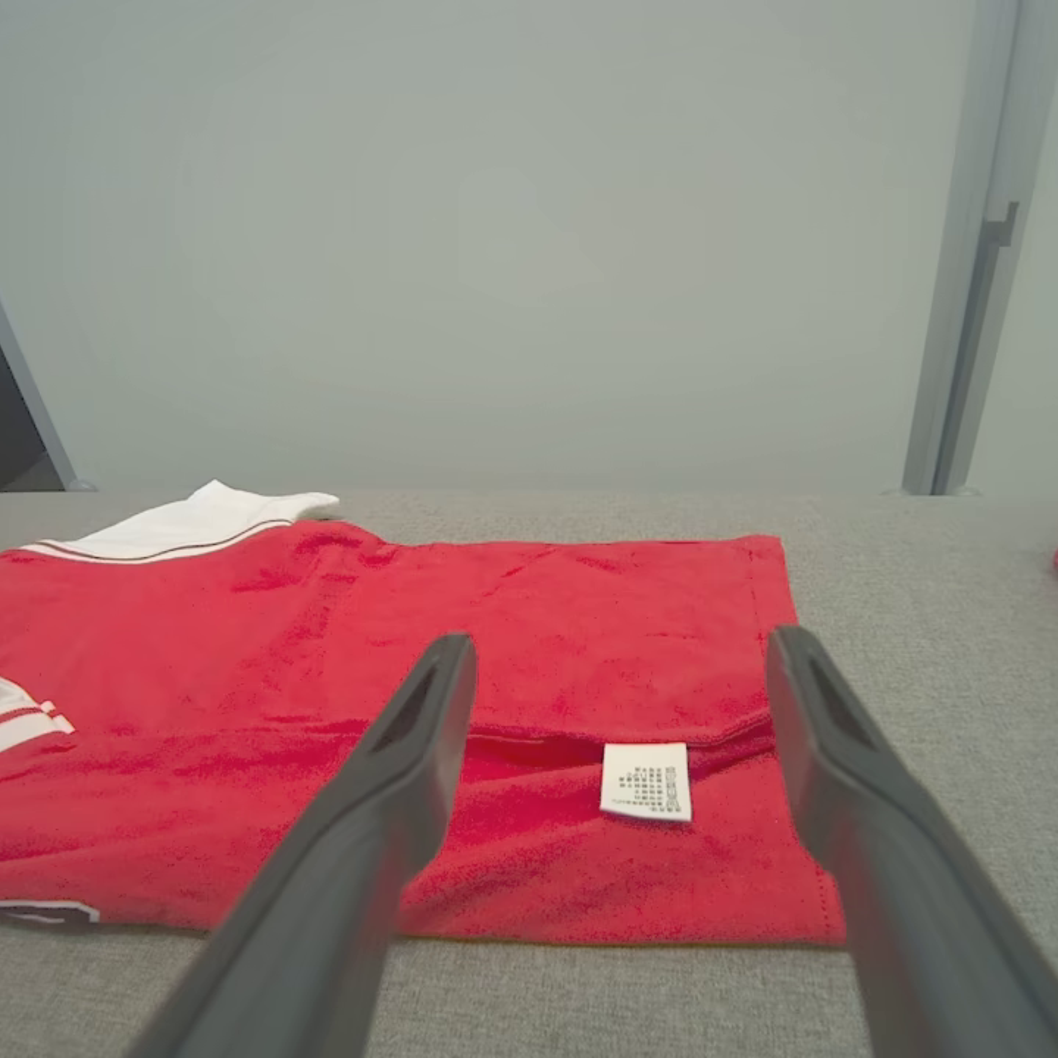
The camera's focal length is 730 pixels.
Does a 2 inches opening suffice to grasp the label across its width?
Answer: yes
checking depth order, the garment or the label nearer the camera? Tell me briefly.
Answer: The label is closer.
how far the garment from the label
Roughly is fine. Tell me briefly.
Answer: Estimated: 5 inches.
